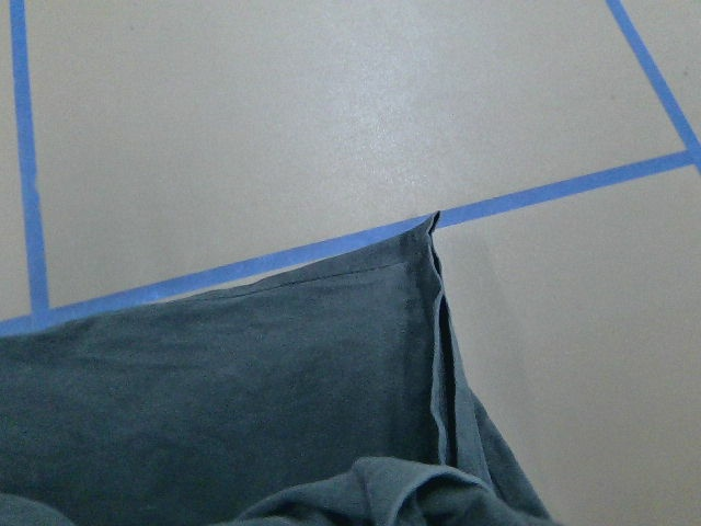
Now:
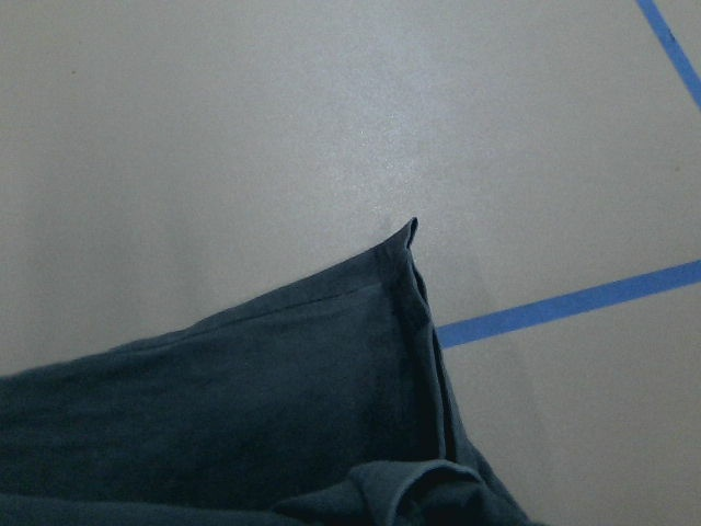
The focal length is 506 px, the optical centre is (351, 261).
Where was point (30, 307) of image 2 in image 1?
[109, 205]
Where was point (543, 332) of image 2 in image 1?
[505, 219]
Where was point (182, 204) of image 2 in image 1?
[223, 128]
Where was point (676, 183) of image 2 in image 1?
[614, 108]
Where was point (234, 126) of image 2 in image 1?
[262, 68]
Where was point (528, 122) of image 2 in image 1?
[497, 62]
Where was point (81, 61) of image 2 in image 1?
[135, 18]
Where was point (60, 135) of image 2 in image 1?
[123, 76]
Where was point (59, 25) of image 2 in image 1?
out of view
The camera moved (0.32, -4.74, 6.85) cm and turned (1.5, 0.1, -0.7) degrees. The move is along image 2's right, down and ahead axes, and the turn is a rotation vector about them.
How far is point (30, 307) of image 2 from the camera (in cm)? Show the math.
Match in image 1: (109, 205)
Lens distortion: small
Corrected for the turn = (109, 205) rotated by (-1.5, -0.1, 0.7) degrees = (109, 215)
Shift in y = 215 - 307 = -92 px
Pixels from centre = 215 - 261 = -46 px
Depth = (focal length · move down - pixels from centre · move ahead) / shift = (506 · (-4.74) - (-46) · 6.85) / (-92) = (-2398.44 - (-315.1)) / (-92) = -2083.34 / (-92) = 22.6 cm
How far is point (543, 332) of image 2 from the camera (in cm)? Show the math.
Match in image 1: (505, 219)
Lens distortion: small
Corrected for the turn = (505, 219) rotated by (-1.5, -0.1, 0.7) degrees = (504, 234)
Shift in y = 234 - 332 = -98 px
Pixels from centre = 234 - 261 = -27 px
Depth = (focal length · move down - pixels from centre · move ahead) / shift = (506 · (-4.74) - (-27) · 6.85) / (-98) = (-2398.44 - (-184.95)) / (-98) = -2213.49 / (-98) = 22.6 cm
